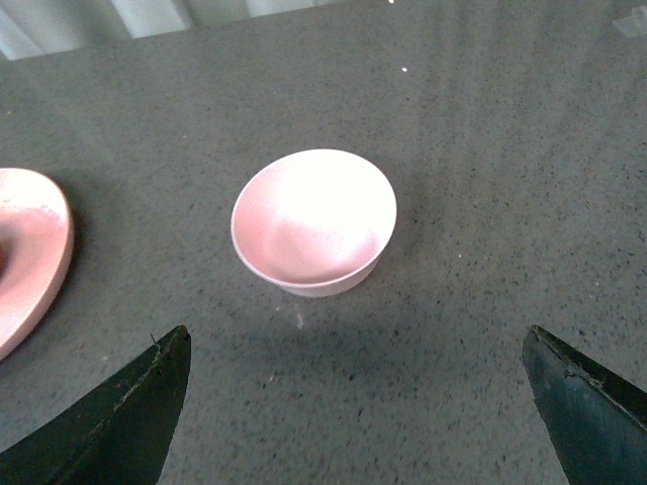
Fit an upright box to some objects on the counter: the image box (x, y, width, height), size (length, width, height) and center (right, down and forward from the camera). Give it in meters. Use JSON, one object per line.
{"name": "pink bowl", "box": [232, 150, 164, 147], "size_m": [0.117, 0.116, 0.041], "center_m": [-0.006, -0.012, 0.311]}

